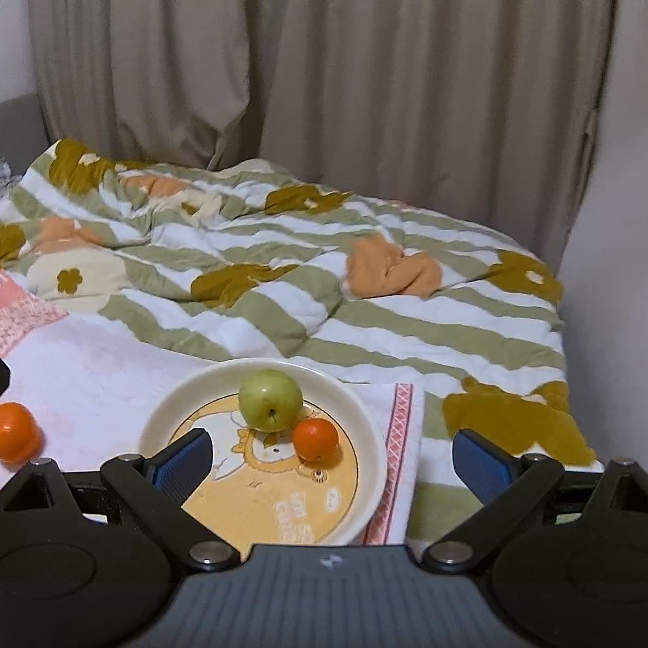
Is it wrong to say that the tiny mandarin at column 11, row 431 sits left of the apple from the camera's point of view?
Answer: no
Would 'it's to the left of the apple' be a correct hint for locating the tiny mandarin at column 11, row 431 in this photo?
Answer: yes
